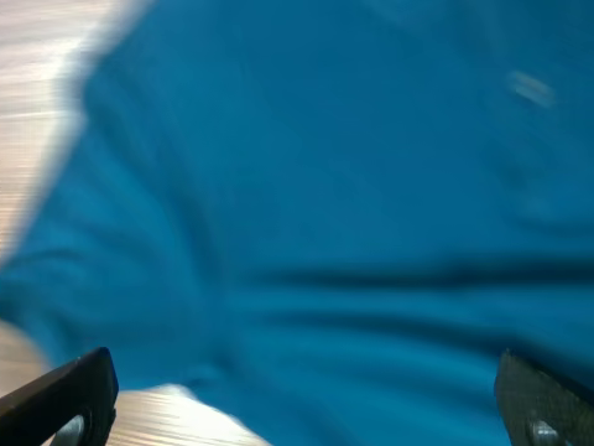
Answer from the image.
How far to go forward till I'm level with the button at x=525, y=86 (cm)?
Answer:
Around 15.2 cm to go.
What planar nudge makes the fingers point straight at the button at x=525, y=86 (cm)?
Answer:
11.1 cm to the right and 4.9 cm up in the gripper's own frame.
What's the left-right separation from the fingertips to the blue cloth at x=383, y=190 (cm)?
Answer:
3.9 cm to the right, roughly.
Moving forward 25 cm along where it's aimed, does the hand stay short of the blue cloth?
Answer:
No
